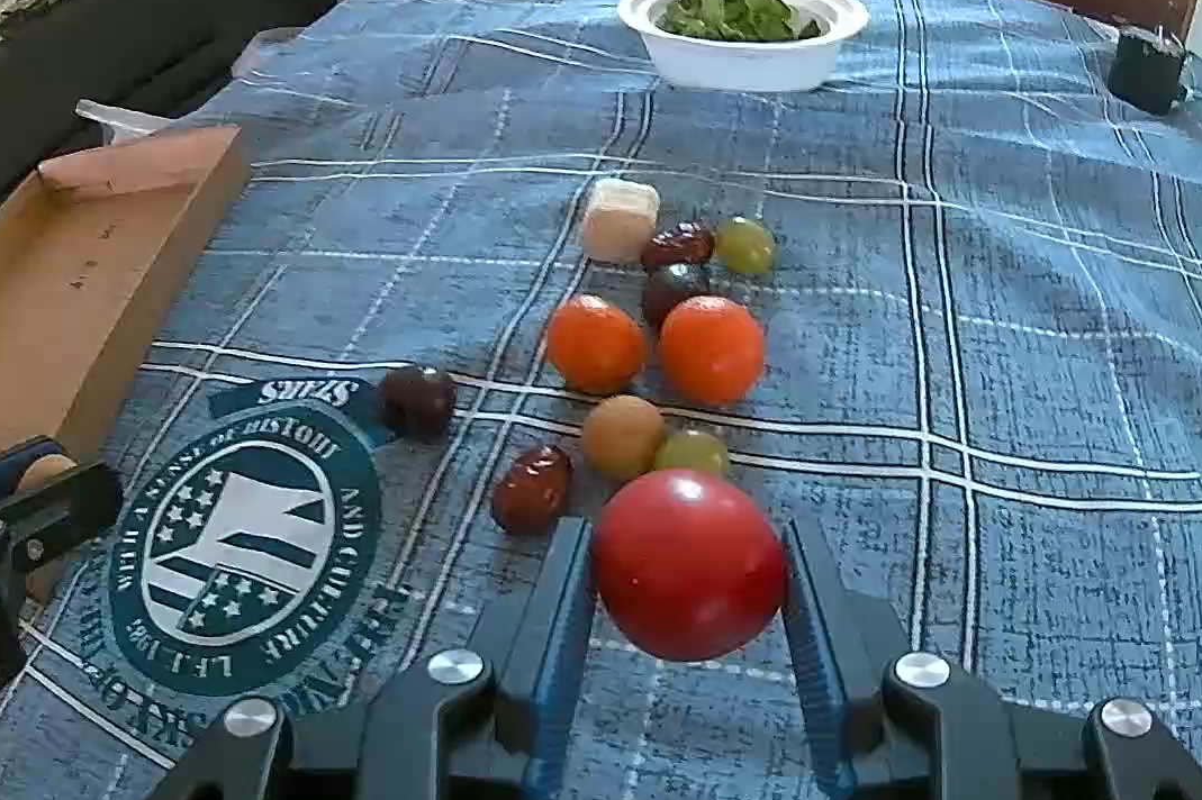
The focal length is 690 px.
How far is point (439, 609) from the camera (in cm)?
18.5
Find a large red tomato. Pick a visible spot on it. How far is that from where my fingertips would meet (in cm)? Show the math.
Where the fingertips would meet: at (689, 558), depth ~ 12.9 cm
Large red tomato: at (689, 579), depth ~ 10.3 cm
Ahead = object depth - fingertip depth = 10.3 - 12.9 = -2.6 cm
Right of the fingertips ~ 0.0 cm
Down from the fingertips ~ -0.4 cm
Distance = sqrt(ahead**2 + right**2 + down**2) = sqrt((-2.6)**2 + 0.0**2 + (-0.4)**2) = 2.6 cm
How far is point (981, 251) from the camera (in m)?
0.285
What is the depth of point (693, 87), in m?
0.374
